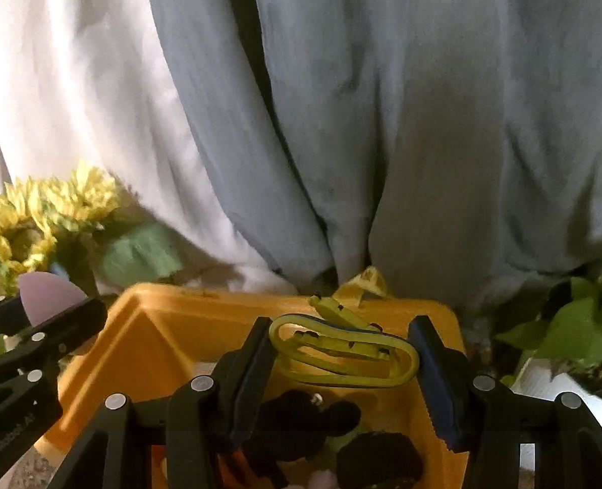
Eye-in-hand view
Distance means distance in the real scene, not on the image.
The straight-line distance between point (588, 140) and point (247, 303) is 31.3 cm.
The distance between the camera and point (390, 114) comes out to 23.3 cm.
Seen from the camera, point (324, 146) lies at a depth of 24.9 cm.
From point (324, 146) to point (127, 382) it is 27.7 cm.
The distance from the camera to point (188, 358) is 30.0 cm.
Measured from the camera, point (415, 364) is 9.1 cm away.
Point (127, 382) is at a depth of 23.7 cm.
